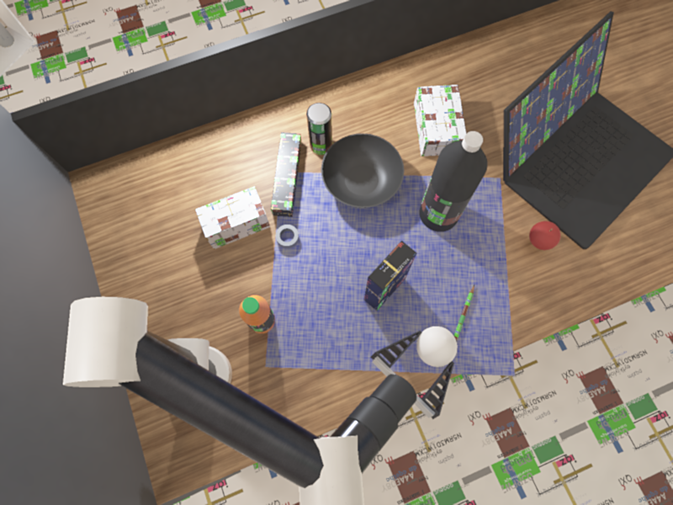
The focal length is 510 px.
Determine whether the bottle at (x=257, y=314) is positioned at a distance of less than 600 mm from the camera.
No.
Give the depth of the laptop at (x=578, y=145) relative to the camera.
1168 mm.
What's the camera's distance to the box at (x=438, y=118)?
1135 mm.
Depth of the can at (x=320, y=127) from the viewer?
1066 mm.
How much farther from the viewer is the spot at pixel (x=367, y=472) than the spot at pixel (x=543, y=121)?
617 mm.
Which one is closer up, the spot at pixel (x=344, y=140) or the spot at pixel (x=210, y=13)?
The spot at pixel (x=344, y=140).
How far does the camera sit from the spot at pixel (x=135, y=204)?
1144 mm.
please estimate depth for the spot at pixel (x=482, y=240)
1109 mm.
